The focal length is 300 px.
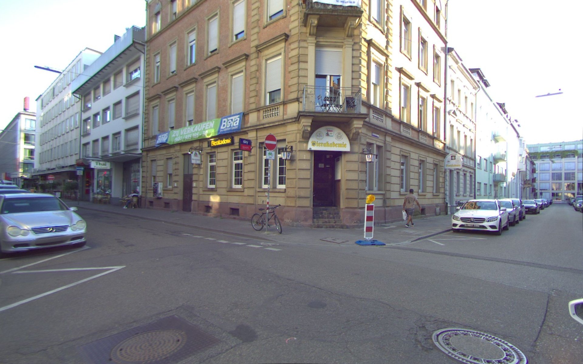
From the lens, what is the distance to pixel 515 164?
5864cm

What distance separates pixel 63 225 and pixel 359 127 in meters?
10.7

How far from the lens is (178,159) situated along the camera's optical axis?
1956 centimetres

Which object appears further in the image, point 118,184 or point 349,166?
point 118,184

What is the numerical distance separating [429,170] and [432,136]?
7.61 ft

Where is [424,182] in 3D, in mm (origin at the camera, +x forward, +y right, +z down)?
(19692, 8626, -115)

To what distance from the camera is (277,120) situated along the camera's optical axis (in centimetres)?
1314

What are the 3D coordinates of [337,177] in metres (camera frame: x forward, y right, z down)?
(13.57, 1.97, -0.29)

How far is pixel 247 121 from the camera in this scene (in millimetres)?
14746

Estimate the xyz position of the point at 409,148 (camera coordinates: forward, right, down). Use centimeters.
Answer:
(1770, 683, -206)

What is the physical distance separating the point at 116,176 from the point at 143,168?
7278 millimetres

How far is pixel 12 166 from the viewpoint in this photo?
7874cm

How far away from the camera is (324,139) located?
41.2ft

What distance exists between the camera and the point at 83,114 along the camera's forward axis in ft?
115

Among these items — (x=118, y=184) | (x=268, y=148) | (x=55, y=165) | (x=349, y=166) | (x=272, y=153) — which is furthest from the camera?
(x=55, y=165)

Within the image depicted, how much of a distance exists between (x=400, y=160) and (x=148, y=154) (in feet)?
59.2

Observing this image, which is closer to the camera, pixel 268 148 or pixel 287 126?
pixel 268 148

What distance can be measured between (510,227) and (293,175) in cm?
1082

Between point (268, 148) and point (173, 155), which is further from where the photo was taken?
point (173, 155)

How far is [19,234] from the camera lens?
21.9 ft

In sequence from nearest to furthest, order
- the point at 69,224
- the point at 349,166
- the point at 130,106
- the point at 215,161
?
the point at 69,224 < the point at 349,166 < the point at 215,161 < the point at 130,106

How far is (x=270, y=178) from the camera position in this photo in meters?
13.8

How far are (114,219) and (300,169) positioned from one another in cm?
970
